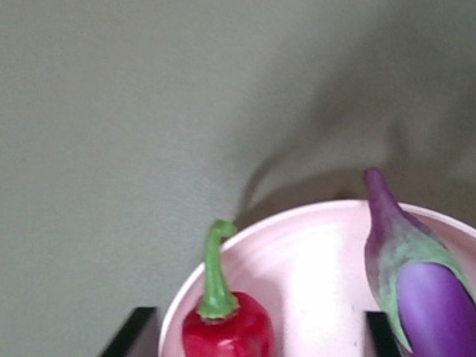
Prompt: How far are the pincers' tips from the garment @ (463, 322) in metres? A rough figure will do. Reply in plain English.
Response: I can't see the garment here.

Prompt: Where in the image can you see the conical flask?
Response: I don't see any conical flask in this image.

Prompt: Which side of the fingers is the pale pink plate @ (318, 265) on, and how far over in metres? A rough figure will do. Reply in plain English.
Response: To be in line with the pale pink plate @ (318, 265), the fingertips should slide 0.02 meters right.

